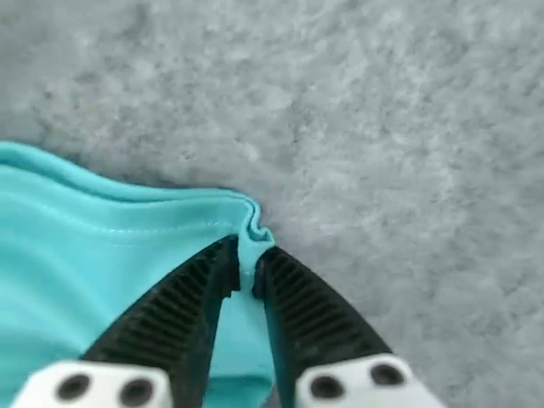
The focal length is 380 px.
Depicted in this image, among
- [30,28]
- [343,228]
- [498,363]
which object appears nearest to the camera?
[30,28]

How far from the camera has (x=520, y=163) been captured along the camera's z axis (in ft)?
0.34

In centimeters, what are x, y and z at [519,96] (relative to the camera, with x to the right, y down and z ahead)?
(6.3, -2.6, 9.6)

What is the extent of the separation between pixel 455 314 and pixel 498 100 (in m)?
0.07

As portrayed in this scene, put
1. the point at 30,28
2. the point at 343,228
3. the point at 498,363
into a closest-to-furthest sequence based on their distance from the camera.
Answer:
the point at 30,28 → the point at 343,228 → the point at 498,363

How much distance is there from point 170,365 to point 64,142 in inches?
2.77

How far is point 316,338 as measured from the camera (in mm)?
88

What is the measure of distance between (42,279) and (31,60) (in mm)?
76

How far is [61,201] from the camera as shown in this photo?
119mm

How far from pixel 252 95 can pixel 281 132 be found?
1.3 centimetres

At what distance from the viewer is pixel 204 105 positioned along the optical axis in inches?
4.04

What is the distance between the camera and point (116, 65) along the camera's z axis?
99 millimetres

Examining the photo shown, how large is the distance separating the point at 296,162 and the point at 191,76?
0.04 metres

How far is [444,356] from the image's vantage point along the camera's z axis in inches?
5.71

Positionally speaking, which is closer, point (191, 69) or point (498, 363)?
point (191, 69)

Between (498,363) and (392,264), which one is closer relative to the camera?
(392,264)

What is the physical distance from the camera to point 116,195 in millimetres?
116

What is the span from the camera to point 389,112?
0.10 meters

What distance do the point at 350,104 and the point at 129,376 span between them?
8.0 cm

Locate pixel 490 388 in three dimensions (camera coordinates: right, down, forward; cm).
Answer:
(8.9, 7.5, 15.3)

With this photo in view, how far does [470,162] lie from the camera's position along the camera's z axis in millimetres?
105

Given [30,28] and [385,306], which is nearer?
[30,28]

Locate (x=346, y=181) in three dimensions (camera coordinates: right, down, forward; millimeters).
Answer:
(23, -5, 111)
